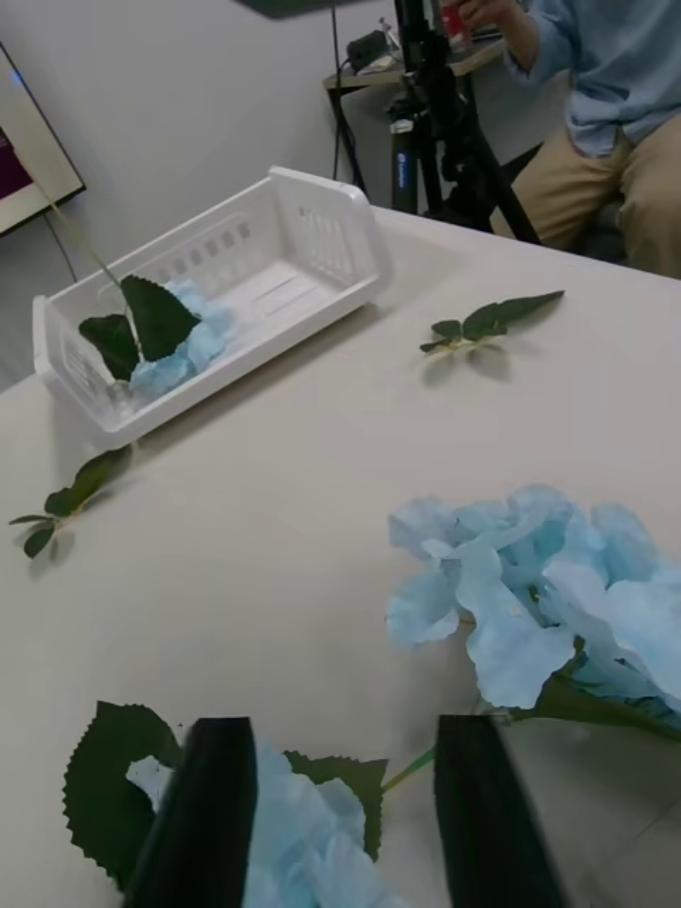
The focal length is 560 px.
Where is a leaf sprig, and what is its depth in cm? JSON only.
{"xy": [493, 319], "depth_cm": 51.7}
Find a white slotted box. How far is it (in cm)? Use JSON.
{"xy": [287, 260], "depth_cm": 77.8}
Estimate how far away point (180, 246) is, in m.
0.734
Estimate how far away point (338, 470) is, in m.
0.453
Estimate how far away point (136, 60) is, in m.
1.747
